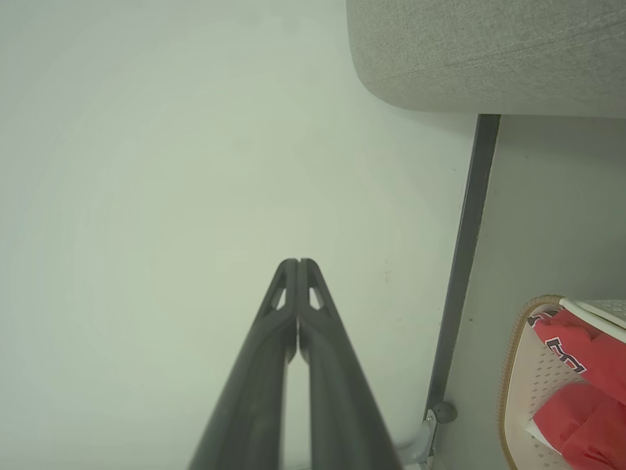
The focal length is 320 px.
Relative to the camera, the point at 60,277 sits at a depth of 0.575m.
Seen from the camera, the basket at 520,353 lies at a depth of 0.439m.
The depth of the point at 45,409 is 0.673m.
